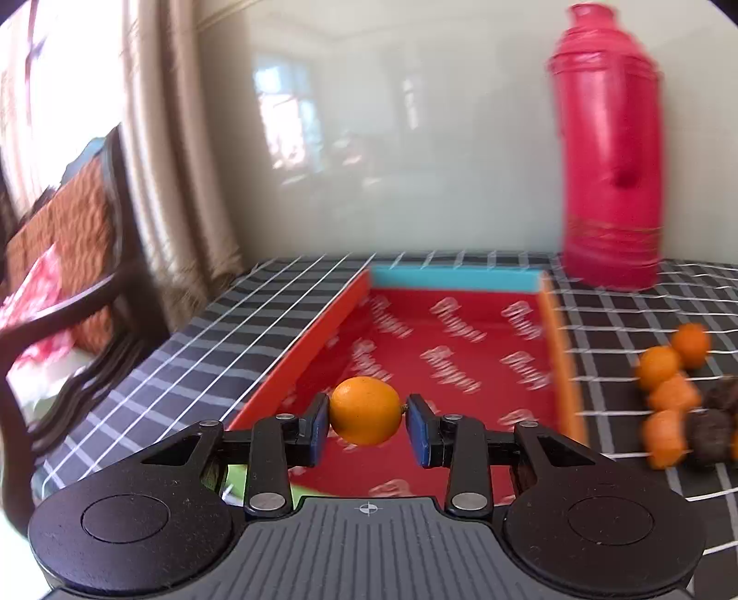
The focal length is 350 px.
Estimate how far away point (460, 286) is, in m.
0.304
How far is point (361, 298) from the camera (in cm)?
31.5
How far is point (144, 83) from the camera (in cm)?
38.9
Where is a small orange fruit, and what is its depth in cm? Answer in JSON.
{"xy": [365, 407], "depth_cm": 12.6}
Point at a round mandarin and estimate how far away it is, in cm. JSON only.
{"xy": [659, 363], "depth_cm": 17.4}
